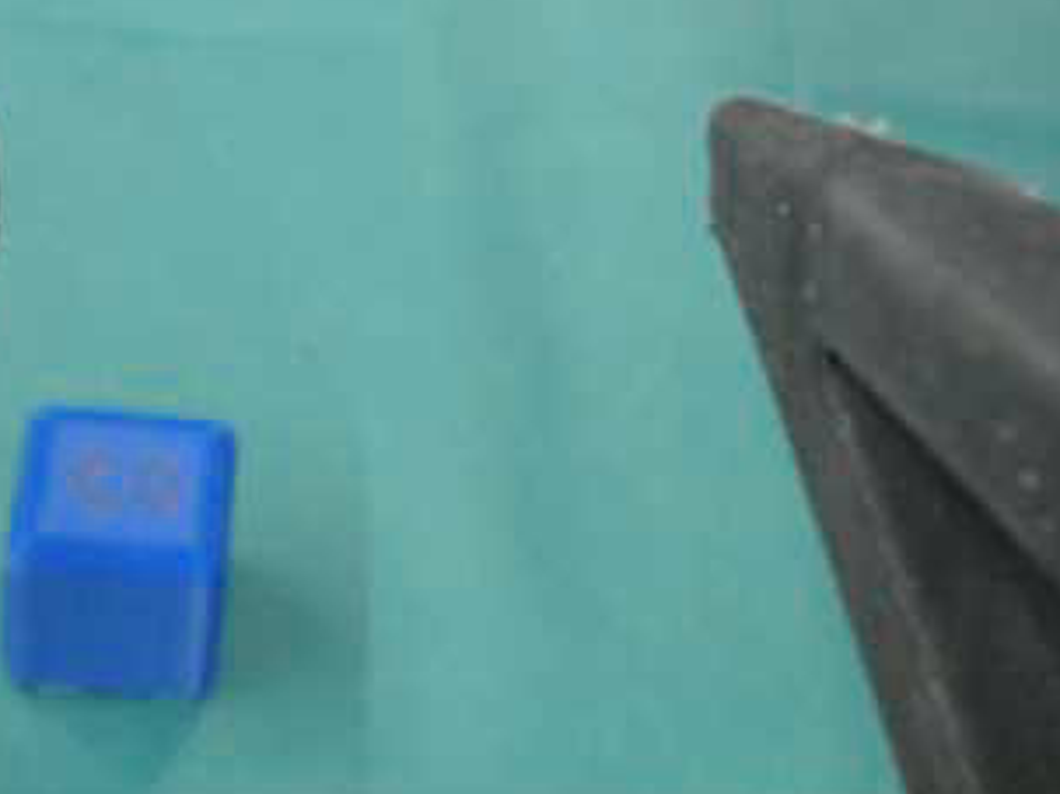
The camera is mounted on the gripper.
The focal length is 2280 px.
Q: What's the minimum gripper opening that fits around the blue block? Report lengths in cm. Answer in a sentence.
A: The breadth of the blue block is about 3.8 cm.
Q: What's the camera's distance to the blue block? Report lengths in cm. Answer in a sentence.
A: From the lens, the blue block is about 39.8 cm away.
